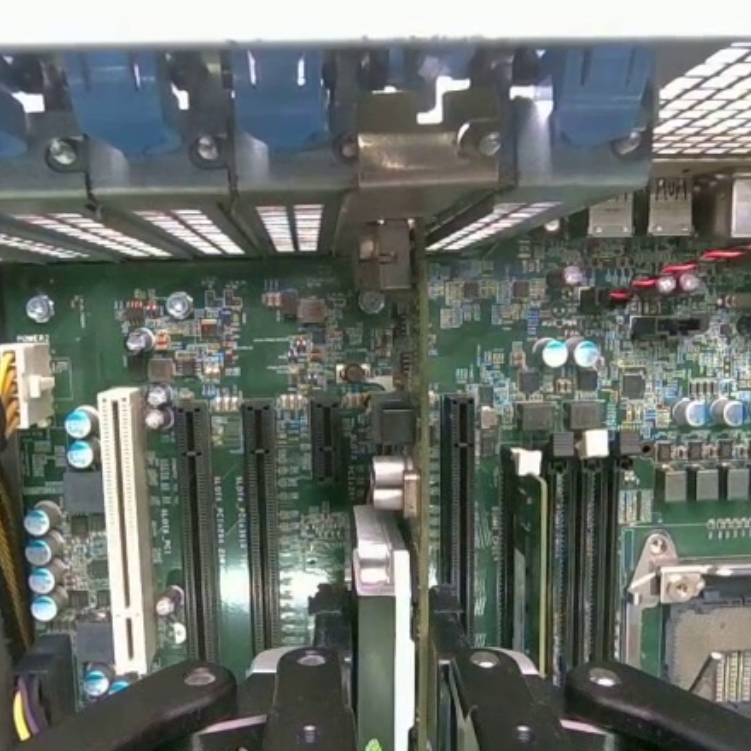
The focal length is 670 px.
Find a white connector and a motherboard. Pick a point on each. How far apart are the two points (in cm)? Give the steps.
White connector: pixel (122, 437), depth ≈ 19.7 cm
Motherboard: pixel (652, 412), depth ≈ 21.7 cm
Difference in the image plane ≈ 16.5 cm
Depth difference = 21.7 − 19.7 = 2.0 cm
Straight-line distance = √(difference in the image plane² + depth difference²) = √(16.5² + 2.0²) = 16.6 cm
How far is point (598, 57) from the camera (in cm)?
8.4
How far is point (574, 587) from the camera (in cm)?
22.0
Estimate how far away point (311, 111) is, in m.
0.087
